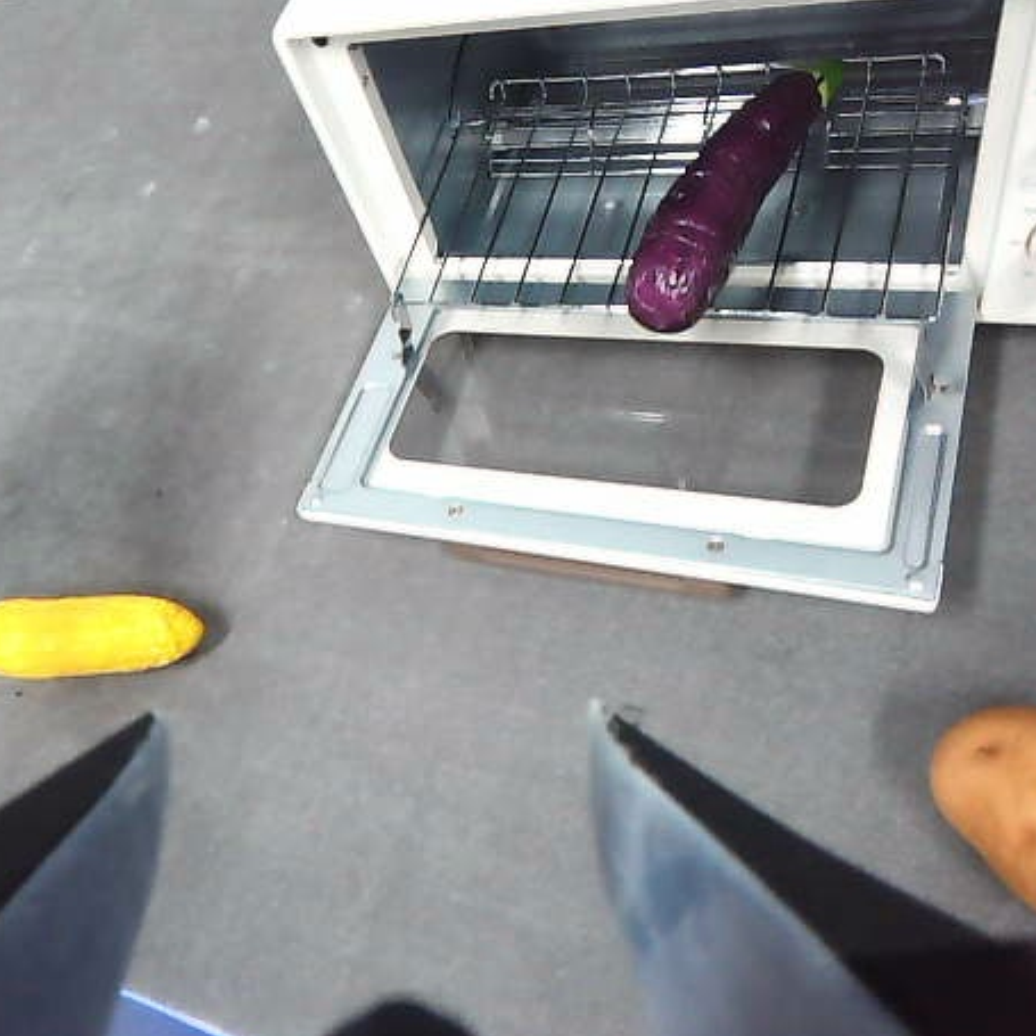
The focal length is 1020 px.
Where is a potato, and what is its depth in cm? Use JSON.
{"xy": [1023, 807], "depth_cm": 34.7}
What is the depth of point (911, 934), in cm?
8.0
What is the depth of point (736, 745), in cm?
43.4
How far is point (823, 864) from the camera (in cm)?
9.3
